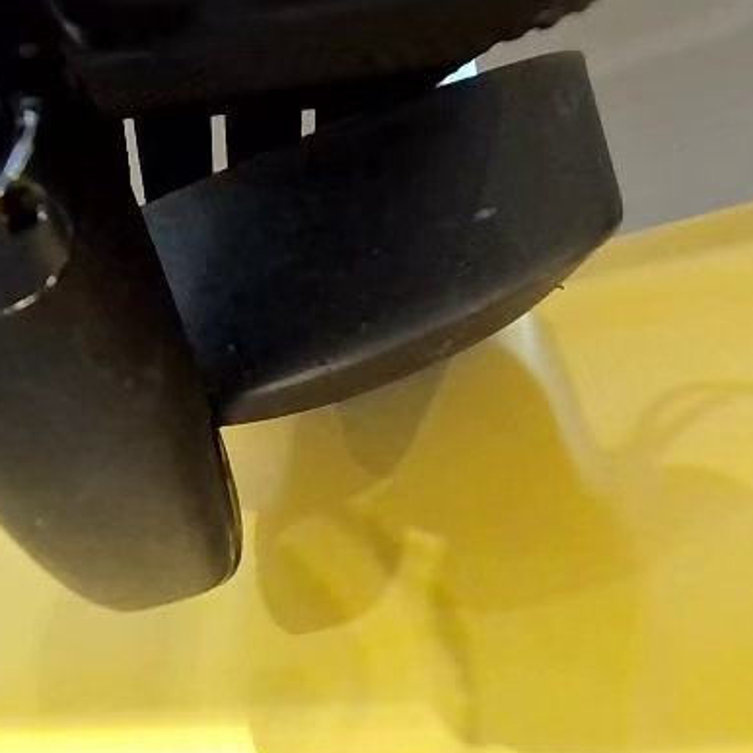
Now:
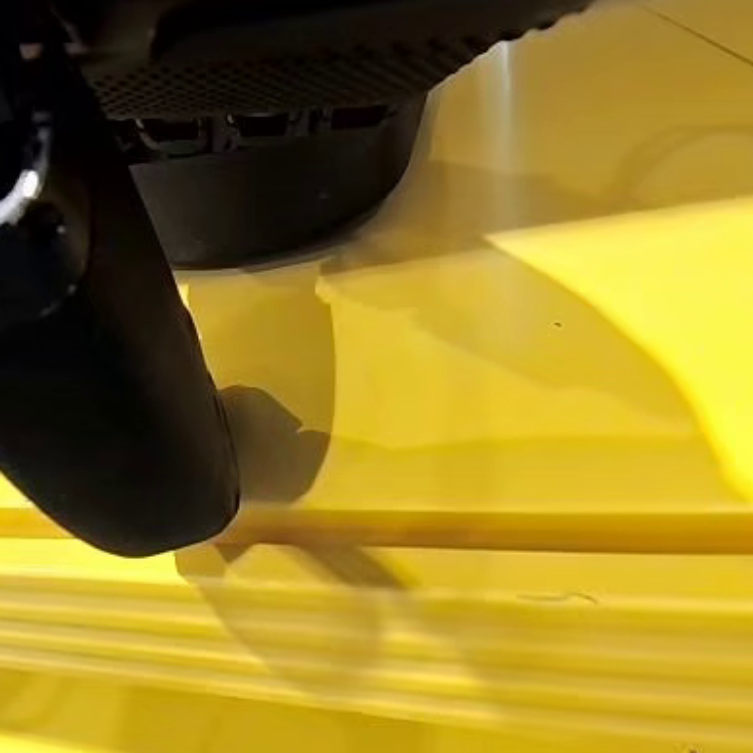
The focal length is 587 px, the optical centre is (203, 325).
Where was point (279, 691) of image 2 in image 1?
out of view
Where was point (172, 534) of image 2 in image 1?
on the gripper
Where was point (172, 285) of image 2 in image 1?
on the gripper
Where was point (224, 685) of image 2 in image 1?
out of view
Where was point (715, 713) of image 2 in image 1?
out of view
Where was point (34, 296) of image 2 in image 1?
on the gripper
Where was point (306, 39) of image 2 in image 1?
on the gripper
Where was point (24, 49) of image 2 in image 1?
on the gripper
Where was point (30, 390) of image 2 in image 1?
on the gripper
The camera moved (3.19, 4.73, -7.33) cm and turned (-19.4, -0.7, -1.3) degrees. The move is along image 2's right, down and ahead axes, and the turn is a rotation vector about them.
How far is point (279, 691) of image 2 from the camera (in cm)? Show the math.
Same point in image 1: out of view, so can't triangulate
Estimated depth ≈ 11.0 cm
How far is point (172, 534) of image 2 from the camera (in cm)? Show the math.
Same point in image 1: it moves with the camera, so can't triangulate
Estimated depth ≈ 7.8 cm
